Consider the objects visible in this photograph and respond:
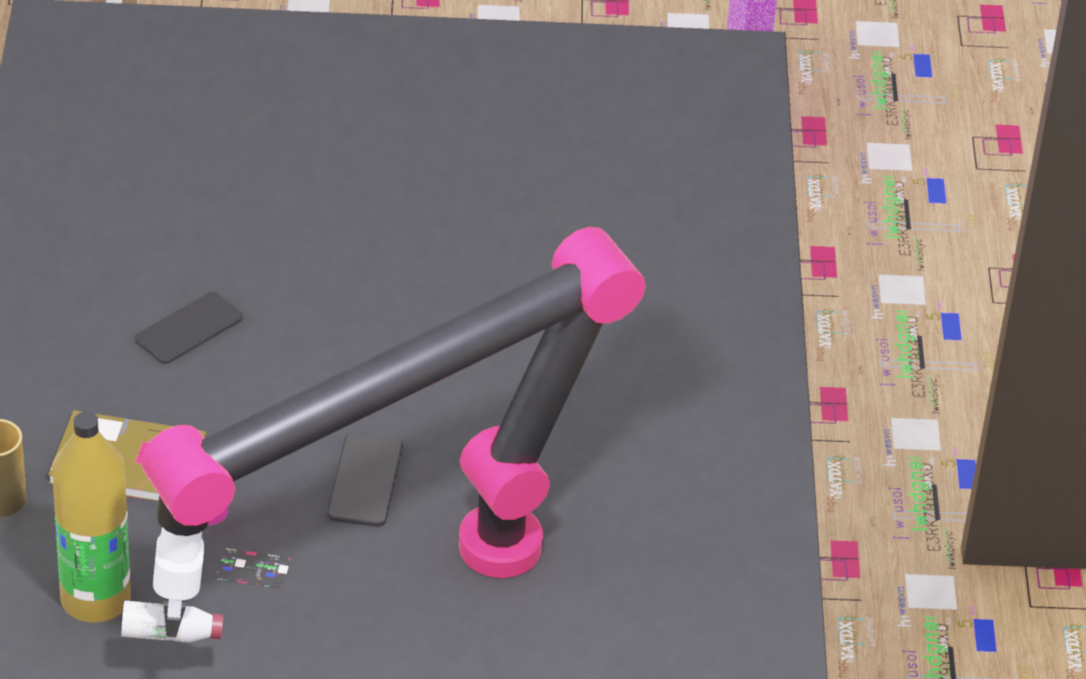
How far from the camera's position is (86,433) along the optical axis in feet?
14.131

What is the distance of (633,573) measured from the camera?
4.599 m

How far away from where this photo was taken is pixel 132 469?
4.668 m

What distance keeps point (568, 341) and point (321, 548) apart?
0.466 m

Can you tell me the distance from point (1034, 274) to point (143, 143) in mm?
1337

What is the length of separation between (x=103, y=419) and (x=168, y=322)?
0.212 m

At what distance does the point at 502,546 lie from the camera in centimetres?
457.1

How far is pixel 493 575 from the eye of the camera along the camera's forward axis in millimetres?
4575

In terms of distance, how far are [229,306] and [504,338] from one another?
71.9cm

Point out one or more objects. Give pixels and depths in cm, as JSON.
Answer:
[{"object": "card", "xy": [253, 568], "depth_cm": 457.3}]

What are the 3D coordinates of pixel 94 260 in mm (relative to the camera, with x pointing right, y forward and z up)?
(-622, 4984, 110)

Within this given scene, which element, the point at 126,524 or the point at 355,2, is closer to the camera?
the point at 126,524

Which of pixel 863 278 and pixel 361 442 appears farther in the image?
pixel 863 278

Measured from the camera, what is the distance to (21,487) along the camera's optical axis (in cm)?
461.0

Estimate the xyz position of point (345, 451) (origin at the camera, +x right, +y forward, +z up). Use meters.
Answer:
(-0.259, 4.724, -0.147)

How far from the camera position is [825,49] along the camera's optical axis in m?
6.767

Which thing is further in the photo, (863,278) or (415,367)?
(863,278)

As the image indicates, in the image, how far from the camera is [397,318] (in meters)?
4.927
